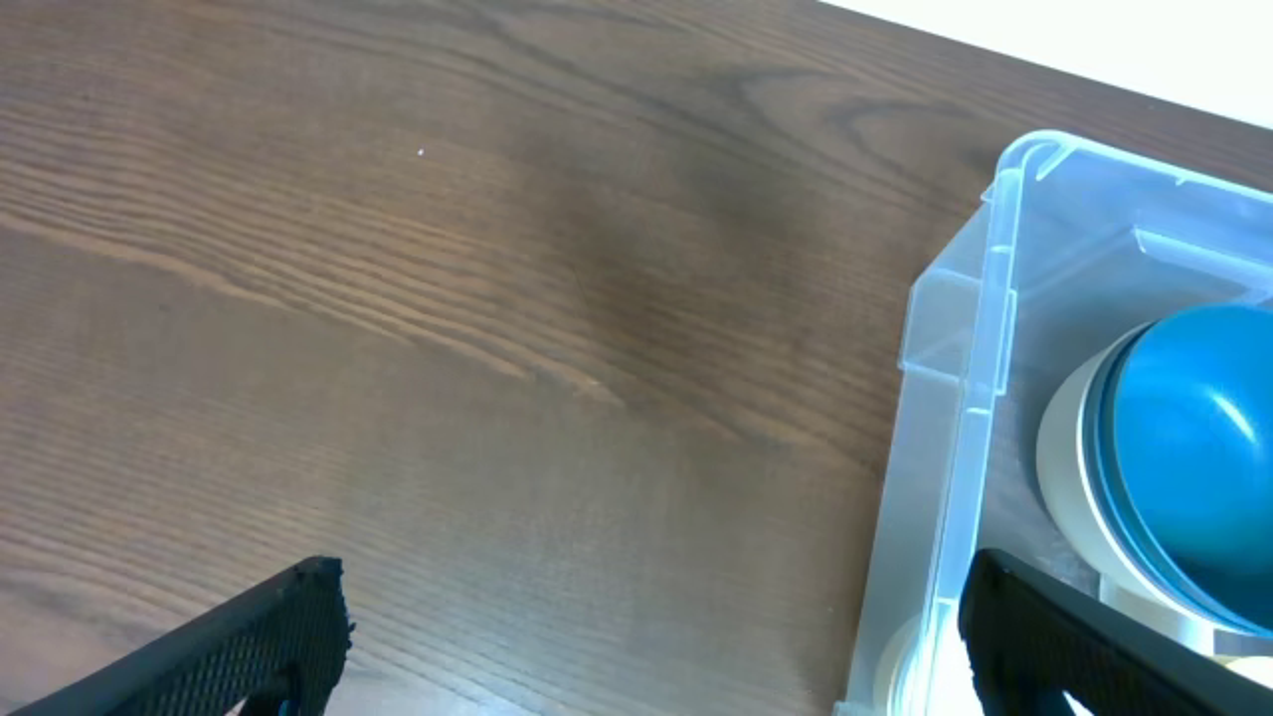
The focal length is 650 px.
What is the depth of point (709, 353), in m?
0.413
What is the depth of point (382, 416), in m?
0.385
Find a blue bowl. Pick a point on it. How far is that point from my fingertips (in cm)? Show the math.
Where the fingertips would meet: pixel (634, 588), depth ≈ 9.5 cm
Blue bowl: pixel (1182, 388), depth ≈ 37.9 cm
Forward = object depth - fingertip depth = 37.9 - 9.5 = 28.4 cm
Right of the fingertips ≈ 32.2 cm
Down from the fingertips ≈ -1.6 cm
Distance = sqrt(forward^2 + right^2 + down^2) = sqrt(28.4^2 + 32.2^2 + (-1.6)^2) = 43.0 cm
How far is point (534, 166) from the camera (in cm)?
44.0
